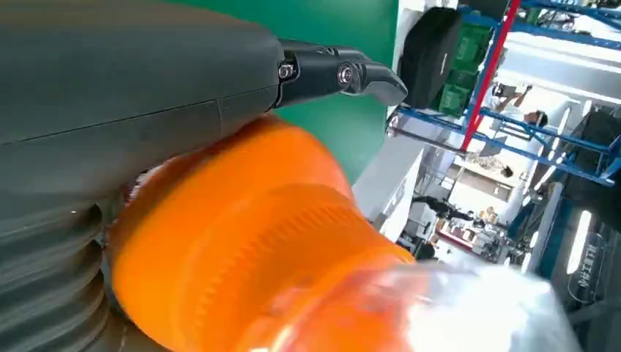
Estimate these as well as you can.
Question: Say the depth of the spot at pixel (257,15). Give it in inches.
Answer: 15.3 in.

Question: Say the depth of the spot at pixel (349,165). Give it in inches.
Answer: 34.2 in.

Question: Say the depth of the spot at pixel (379,110). Give it in inches.
Answer: 36.1 in.

